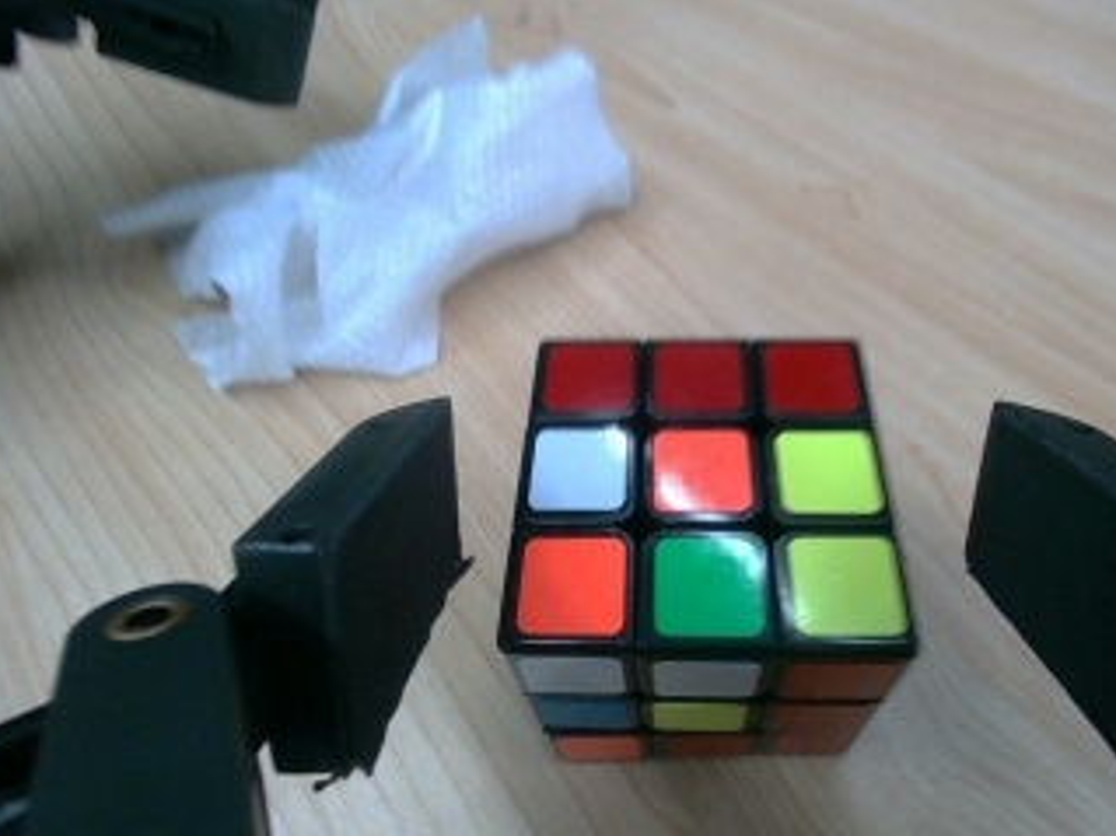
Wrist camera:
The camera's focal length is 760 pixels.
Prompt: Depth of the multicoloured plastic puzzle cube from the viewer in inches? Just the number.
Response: 3

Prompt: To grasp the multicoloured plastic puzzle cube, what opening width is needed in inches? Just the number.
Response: 2

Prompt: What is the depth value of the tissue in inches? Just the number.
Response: 8

